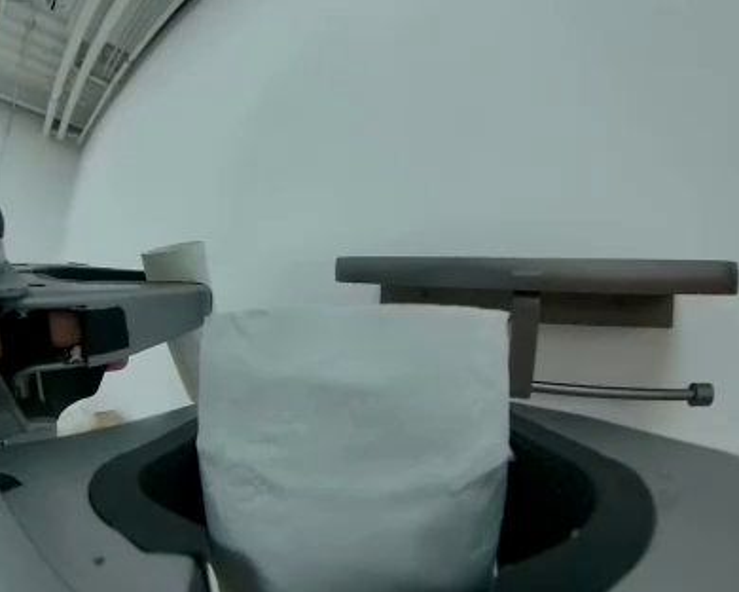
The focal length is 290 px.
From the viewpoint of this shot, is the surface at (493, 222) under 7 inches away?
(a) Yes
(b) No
b
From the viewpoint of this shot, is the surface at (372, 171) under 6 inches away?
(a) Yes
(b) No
b
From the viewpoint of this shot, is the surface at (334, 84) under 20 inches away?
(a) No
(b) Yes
b
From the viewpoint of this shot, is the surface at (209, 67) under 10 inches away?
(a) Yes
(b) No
b
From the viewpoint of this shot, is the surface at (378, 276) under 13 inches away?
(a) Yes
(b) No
a
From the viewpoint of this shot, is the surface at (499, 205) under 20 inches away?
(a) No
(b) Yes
b
